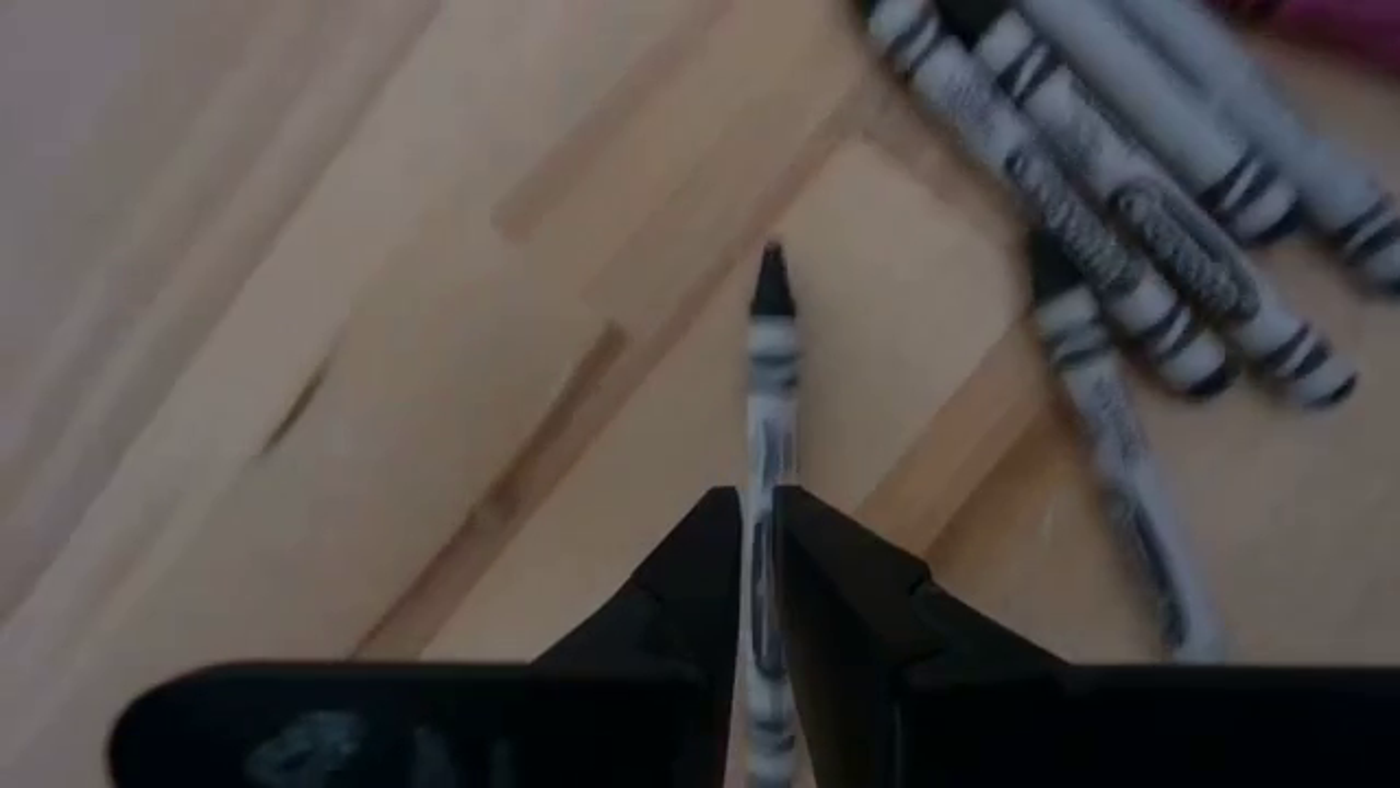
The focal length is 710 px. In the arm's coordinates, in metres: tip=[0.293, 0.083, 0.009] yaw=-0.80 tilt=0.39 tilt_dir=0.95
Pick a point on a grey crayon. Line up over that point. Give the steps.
Grey crayon: pixel (1077, 340)
Spot straight below the gripper: (769, 511)
Offset right in the picture ≈ 0.050 m
Offset up in the picture ≈ 0.029 m
Picture right, in the arm's axes = (cos(yaw), sin(yaw)) = (cos(-0.80), sin(-0.80)) = (0.697, -0.717)
Picture up, in the arm's axes = (-sin(yaw), cos(yaw)) = (0.717, 0.697)
Move = offset right × picture right + offset up × picture up = 0.050 × (0.697, -0.717) + 0.029 × (0.717, 0.697) = (0.056, -0.016) m
New position = tip + move = (0.293, 0.083) + (0.056, -0.016) = (0.349, 0.067) m
Length of the move = √(0.056² + (-0.016)²) = 0.058 m
Lined up to begin with (within 0.02 m)? 0.058 ≥ 0.02, so no
